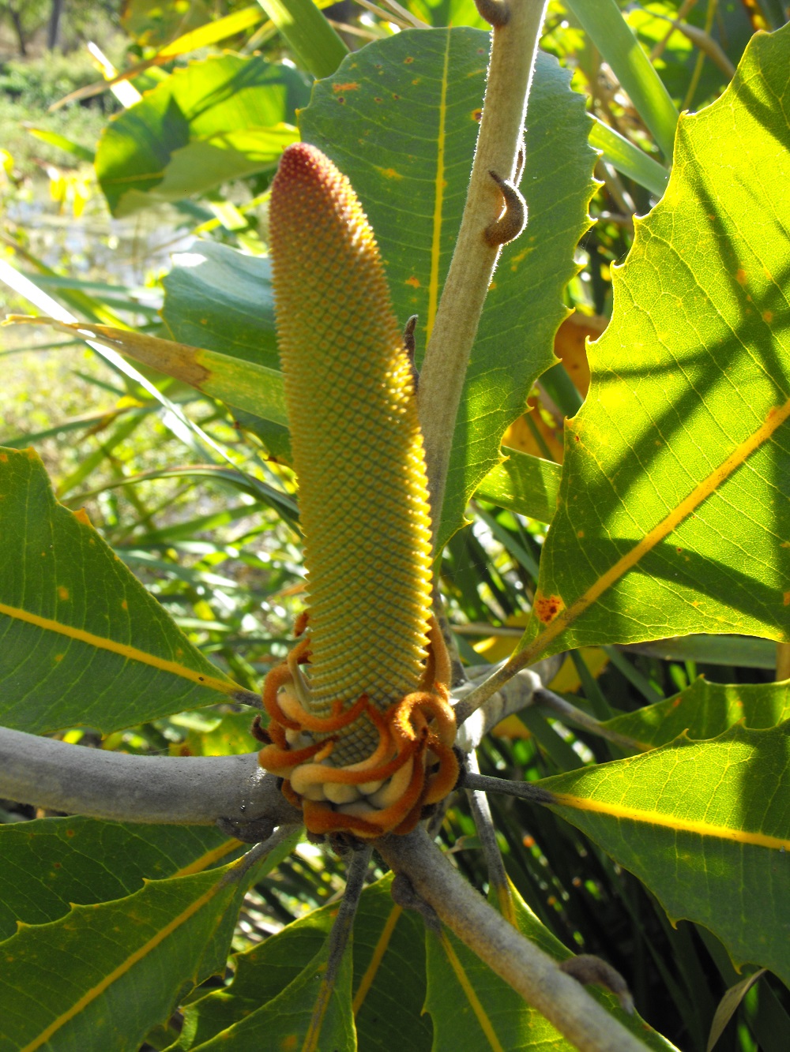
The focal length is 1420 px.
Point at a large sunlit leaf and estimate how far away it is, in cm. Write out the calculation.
Location: (426, 196)
Opposite edges: (413, 32), (460, 525)
Size in pixels = sqrt((460 - 413)^2 + (525 - 32)^2) = 495 px
True size ≈ 9.5 cm
Distance = focal length * true size / size in pixels = 1420 * 9.5 / 495 = 27.3 cm
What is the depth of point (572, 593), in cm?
22.9
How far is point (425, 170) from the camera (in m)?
0.27
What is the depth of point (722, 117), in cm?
20.6
